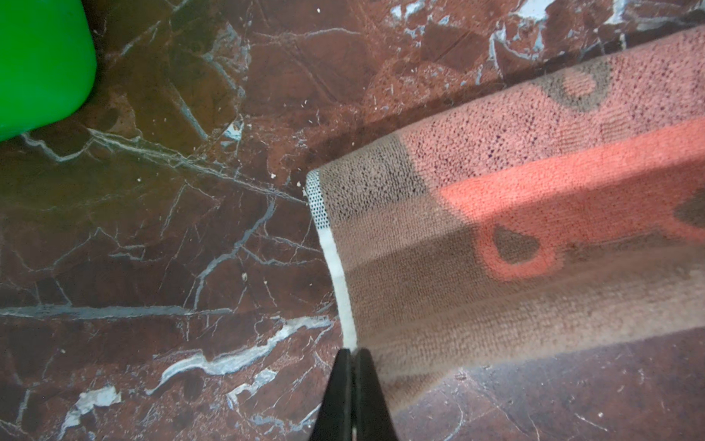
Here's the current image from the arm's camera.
<question>Pixel x=247, y=67 is how far from the camera in cm?</question>
<answer>14.8</answer>
<question>Estimate how far from the lens pixel x=297, y=268 is. In cm, please.</question>
<answer>15.3</answer>
<question>What's the distance from my viewpoint to pixel x=458, y=127 in cm?</question>
<answer>11.6</answer>
<question>Estimate the real-world distance between pixel x=91, y=100 and pixel x=196, y=398. In cm, please.</question>
<answer>18.1</answer>
<question>What distance separates pixel x=225, y=406 from the camera in cm?</question>
<answer>16.4</answer>
<question>How far from the camera would you say pixel x=196, y=398 is in cm?</question>
<answer>16.5</answer>
